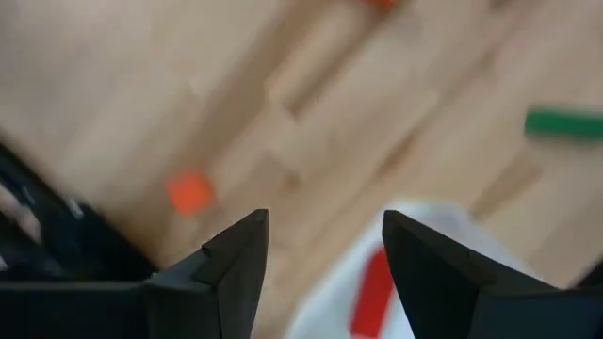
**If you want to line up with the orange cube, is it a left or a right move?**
Left

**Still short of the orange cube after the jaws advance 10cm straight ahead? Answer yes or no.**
Yes

